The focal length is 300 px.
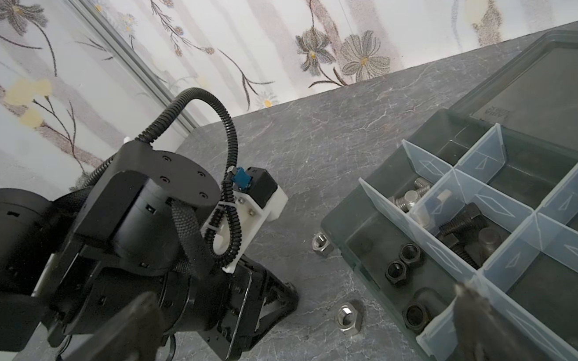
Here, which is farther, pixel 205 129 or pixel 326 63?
pixel 205 129

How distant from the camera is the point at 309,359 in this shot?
30.7 centimetres

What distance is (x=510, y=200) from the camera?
0.23m

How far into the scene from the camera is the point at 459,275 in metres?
0.24

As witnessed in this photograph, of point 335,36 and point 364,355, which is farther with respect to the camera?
point 335,36

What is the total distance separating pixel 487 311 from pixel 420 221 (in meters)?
0.20

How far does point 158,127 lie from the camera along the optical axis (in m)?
0.22

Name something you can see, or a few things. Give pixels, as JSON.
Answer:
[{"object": "dark grey plastic organizer box", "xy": [344, 234]}]

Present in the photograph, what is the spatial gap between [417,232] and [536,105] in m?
0.22

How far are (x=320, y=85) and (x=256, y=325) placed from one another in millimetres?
497

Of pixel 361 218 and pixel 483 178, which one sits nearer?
pixel 483 178

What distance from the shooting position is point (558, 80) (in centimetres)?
32.4

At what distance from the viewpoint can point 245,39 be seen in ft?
2.13

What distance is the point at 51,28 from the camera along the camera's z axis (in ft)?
2.28

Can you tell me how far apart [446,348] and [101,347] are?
23.7 cm

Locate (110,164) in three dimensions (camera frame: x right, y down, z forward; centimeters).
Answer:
(-11.5, -1.1, 20.1)

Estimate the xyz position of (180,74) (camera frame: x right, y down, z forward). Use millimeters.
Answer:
(-295, -280, 811)

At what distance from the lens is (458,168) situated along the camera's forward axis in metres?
0.27
